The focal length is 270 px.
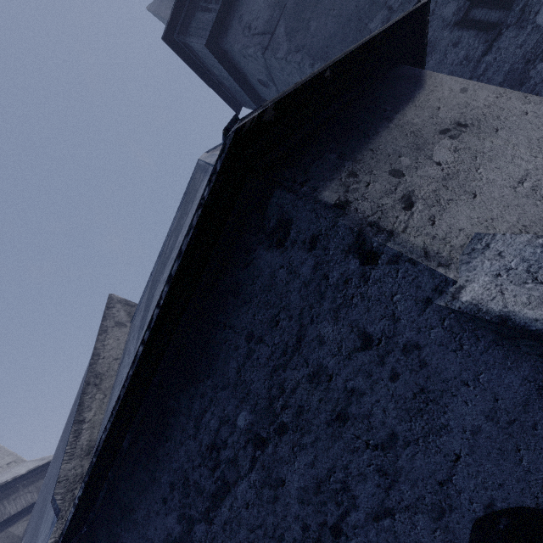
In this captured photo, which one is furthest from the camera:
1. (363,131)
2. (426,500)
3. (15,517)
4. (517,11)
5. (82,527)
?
(15,517)

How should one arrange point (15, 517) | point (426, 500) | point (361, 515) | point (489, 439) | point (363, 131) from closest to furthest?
point (489, 439)
point (426, 500)
point (361, 515)
point (363, 131)
point (15, 517)

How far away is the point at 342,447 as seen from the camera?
2.49m

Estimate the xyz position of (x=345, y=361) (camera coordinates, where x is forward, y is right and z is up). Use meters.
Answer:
(2.48, 0.68, -0.82)

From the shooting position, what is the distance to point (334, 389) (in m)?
2.53

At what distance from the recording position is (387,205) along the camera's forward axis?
2.58 meters

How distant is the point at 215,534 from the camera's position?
3.14 metres

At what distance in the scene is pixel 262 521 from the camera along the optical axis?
286cm

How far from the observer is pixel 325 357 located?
2.56 meters

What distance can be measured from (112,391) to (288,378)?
5573 mm

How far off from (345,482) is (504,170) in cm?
341

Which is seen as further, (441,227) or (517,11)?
(517,11)

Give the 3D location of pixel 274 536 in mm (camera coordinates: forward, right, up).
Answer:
(2801, 31, -2735)

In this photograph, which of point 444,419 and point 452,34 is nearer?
point 444,419

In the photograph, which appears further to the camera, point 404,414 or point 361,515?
point 361,515

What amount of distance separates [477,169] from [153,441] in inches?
197

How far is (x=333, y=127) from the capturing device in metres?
3.34

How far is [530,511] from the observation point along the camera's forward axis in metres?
2.06

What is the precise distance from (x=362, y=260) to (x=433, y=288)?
0.59 metres

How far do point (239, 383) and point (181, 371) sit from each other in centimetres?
87

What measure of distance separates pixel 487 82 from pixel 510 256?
5815 millimetres

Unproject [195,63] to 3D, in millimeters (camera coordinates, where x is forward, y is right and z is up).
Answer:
(9797, -2740, 7516)

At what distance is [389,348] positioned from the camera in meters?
2.32
